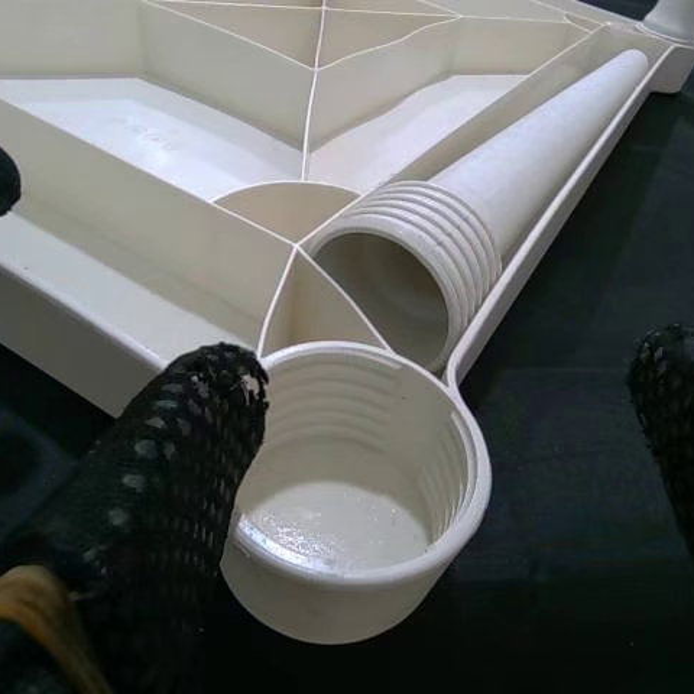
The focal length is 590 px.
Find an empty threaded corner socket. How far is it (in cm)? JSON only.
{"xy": [354, 485], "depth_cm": 15.4}
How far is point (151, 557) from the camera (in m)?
0.061
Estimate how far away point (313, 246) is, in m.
0.168
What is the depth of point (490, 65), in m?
0.442
